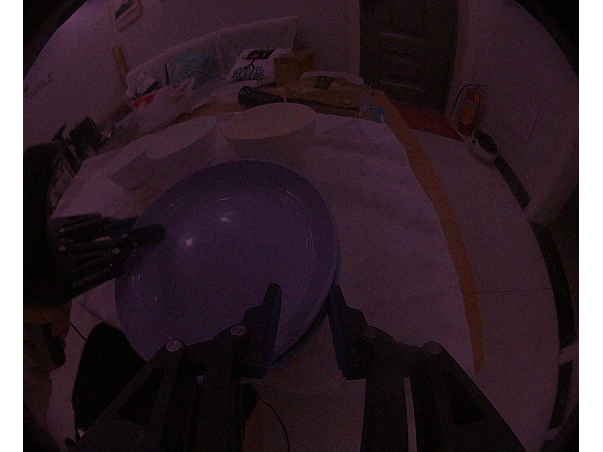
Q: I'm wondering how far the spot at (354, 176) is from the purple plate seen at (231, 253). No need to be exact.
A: 17 cm.
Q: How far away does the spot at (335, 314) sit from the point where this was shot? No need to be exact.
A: 9 cm.
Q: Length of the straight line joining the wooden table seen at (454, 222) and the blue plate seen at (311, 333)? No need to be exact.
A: 21 cm.
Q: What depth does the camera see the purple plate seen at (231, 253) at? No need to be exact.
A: 18 cm.
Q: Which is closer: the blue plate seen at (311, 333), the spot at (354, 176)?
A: The blue plate seen at (311, 333).
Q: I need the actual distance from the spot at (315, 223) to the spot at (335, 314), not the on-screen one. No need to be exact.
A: 8 cm.
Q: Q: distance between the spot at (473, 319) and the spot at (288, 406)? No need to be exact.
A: 18 cm.
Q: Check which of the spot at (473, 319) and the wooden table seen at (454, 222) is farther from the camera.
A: The wooden table seen at (454, 222).
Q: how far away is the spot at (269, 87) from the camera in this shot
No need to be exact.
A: 92 cm.
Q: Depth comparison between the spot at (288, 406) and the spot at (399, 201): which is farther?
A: The spot at (399, 201).
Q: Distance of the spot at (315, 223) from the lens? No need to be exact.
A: 16 cm.
